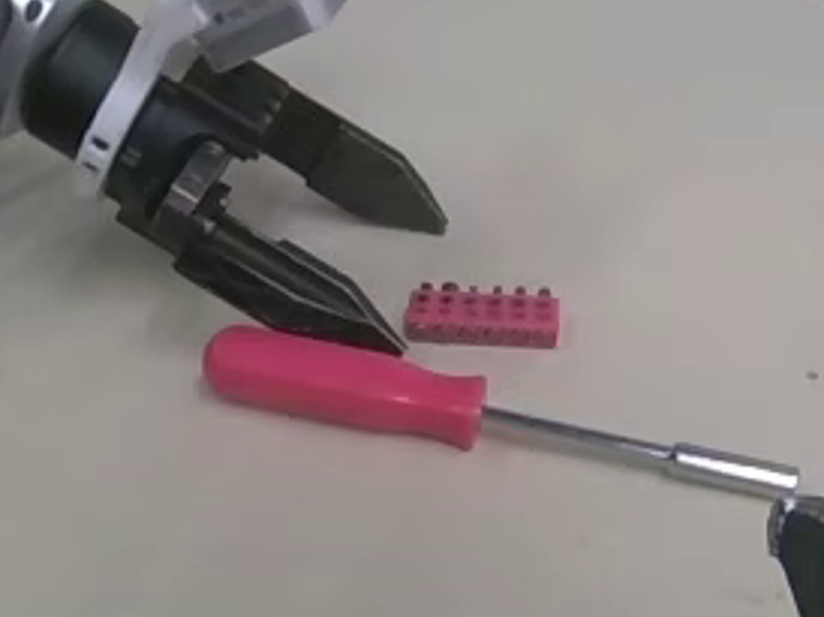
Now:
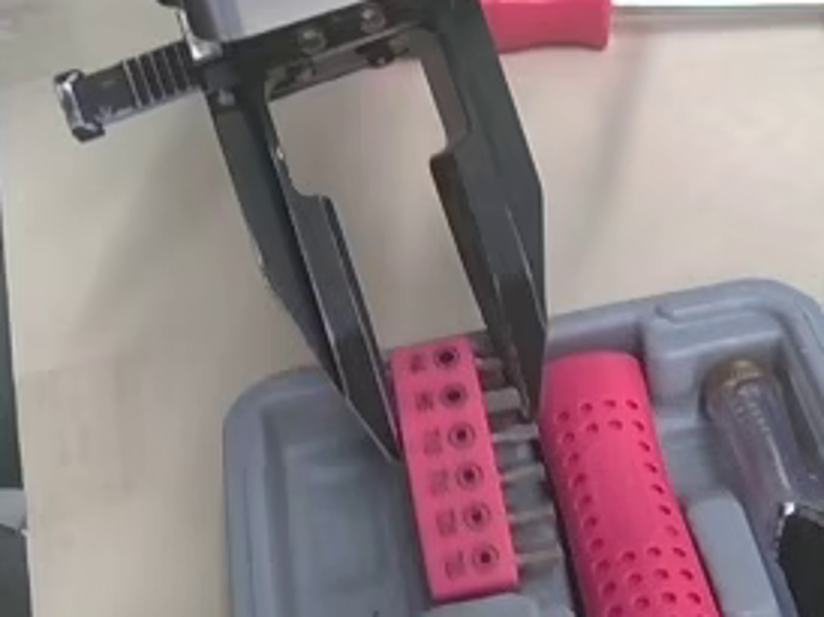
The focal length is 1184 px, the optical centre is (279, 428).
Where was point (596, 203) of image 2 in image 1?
[438, 603]
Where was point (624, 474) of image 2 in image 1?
out of view
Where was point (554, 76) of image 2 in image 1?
[420, 468]
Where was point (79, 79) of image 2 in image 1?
moved
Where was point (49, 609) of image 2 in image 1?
out of view
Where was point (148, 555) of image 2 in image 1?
out of view
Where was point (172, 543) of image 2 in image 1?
out of view
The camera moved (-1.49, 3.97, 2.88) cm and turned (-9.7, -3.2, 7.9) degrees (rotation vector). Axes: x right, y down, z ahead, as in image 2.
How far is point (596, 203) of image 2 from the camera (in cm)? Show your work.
In image 1: (438, 603)
Lens distortion: small
Corrected for the turn = (438, 603) rotated by (9.7, 3.2, -7.9) degrees = (513, 375)
Parallax in y = 375 − 203 = 172 px
Pixels from centre = 375 − 428 = -53 px
Depth = (focal length × move down − pixels from centre × move ahead) ÷ parallax = (1184 × 3.97 − (-53) × 2.88) ÷ 172 = (4700.48 − (-152.64)) ÷ 172 = 4853.12 ÷ 172 = 28.2 cm
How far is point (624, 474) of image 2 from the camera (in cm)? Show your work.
In image 1: out of view, so can't triangulate
Estimated depth ≈ 21.3 cm
